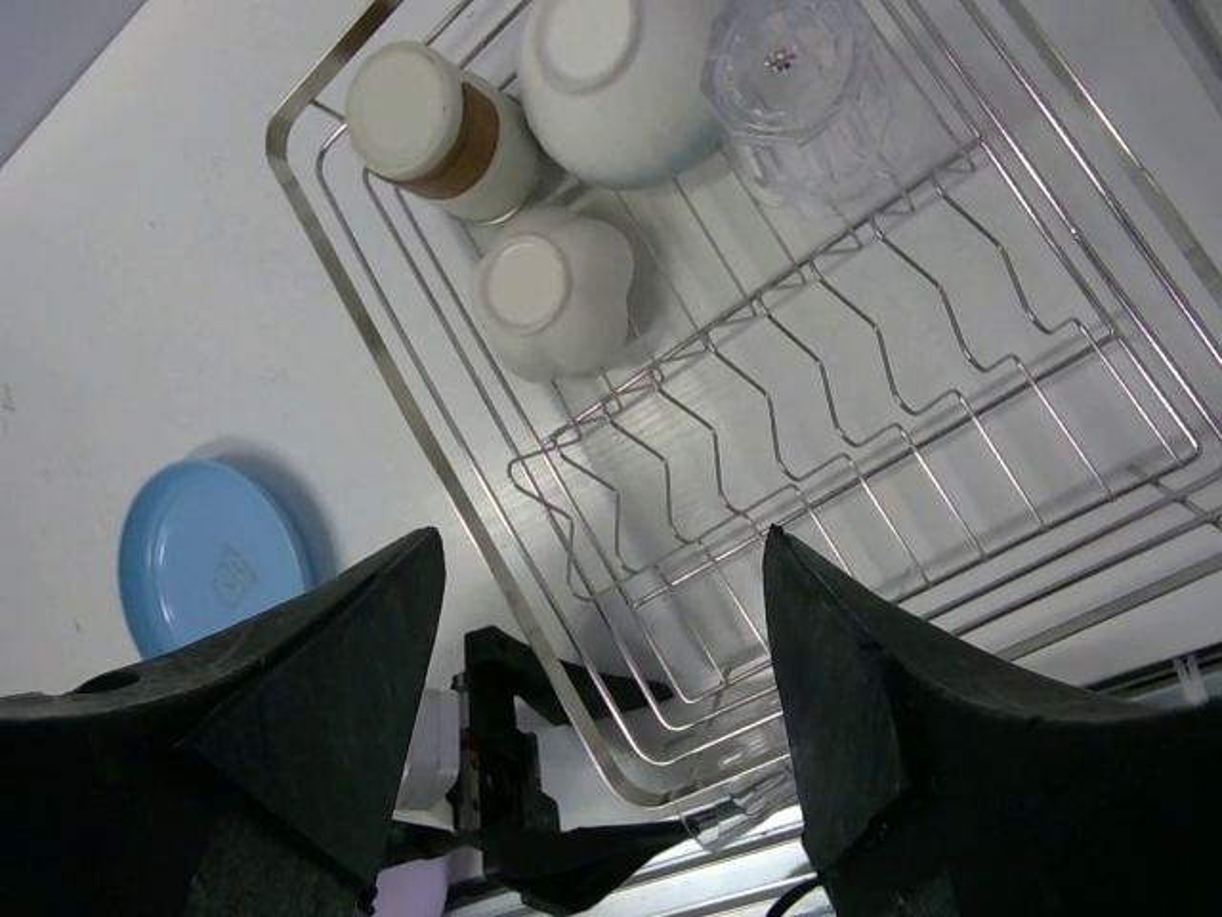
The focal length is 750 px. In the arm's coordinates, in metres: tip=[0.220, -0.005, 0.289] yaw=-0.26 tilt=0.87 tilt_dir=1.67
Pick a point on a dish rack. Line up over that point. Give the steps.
Dish rack: at (948, 377)
Where the gripper would land: (822, 453)
Gap right in the image ≈ 0.062 m
Gap up in the image ≈ 0.040 m
Image right, in the arm's axes = (cos(yaw), sin(yaw)) = (cos(-0.26), sin(-0.26)) = (0.966, -0.257)
Image up, in the arm's axes = (-sin(yaw), cos(yaw)) = (0.257, 0.966)
Move = gap right × image right + gap up × image up = 0.062 × (0.966, -0.257) + 0.040 × (0.257, 0.966) = (0.070, 0.023) m
Goal = tip + move = (0.220, -0.005) + (0.070, 0.023) = (0.290, 0.018) m
Length of the move = √(0.070² + 0.023²) = 0.074 m
Lined up before the move (within 0.02 m)? 0.074 ≥ 0.02, so no
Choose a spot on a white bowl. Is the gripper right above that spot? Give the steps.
White bowl: at (608, 67)
Where the gripper would land: (822, 453)
Gap right in the image ≈ -0.086 m
Gap up in the image ≈ 0.183 m
Image right, in the arm's axes = (cos(yaw), sin(yaw)) = (cos(-0.26), sin(-0.26)) = (0.966, -0.257)
Image up, in the arm's axes = (-sin(yaw), cos(yaw)) = (0.257, 0.966)
Move = gap right × image right + gap up × image up = -0.086 × (0.966, -0.257) + 0.183 × (0.257, 0.966) = (-0.036, 0.199) m
Goal = tip + move = (0.220, -0.005) + (-0.036, 0.199) = (0.184, 0.194) m
Length of the move = √((-0.036)² + 0.199²) = 0.202 m
Lined up (within 0.02 m)? 0.202 ≥ 0.02, so no
